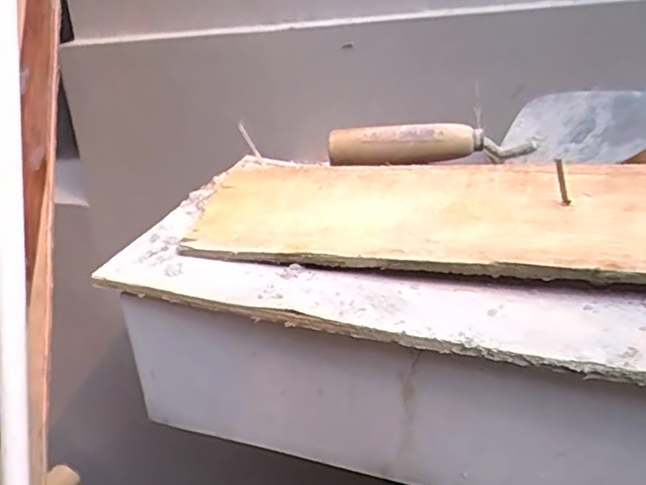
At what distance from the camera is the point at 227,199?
0.566 meters

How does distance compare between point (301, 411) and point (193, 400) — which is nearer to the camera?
point (301, 411)

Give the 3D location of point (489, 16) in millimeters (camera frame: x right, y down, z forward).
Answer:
(150, -204, 596)

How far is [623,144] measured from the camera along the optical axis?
0.504 m

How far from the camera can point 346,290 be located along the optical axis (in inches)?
17.53

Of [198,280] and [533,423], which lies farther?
[198,280]

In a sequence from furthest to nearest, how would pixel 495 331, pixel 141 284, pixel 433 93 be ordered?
1. pixel 433 93
2. pixel 141 284
3. pixel 495 331

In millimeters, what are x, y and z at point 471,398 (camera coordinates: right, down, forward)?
(91, 96, 401)

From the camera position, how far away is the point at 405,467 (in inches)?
17.76

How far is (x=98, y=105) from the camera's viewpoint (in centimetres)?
85.4

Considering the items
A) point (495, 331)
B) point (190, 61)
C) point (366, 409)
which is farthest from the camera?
point (190, 61)

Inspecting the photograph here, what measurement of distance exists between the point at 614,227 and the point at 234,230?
0.275m

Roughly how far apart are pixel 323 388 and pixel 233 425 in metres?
0.101

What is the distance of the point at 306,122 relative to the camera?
715mm

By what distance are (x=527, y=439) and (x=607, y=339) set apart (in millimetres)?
81

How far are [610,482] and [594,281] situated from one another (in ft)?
0.388

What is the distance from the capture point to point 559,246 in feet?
1.345

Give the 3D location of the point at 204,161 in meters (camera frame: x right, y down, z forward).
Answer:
(-0.149, -0.102, 0.805)

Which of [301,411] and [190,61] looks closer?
[301,411]

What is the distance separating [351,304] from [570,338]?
136 mm

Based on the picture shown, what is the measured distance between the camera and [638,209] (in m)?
0.418

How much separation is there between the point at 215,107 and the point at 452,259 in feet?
1.450

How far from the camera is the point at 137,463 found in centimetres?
101.5
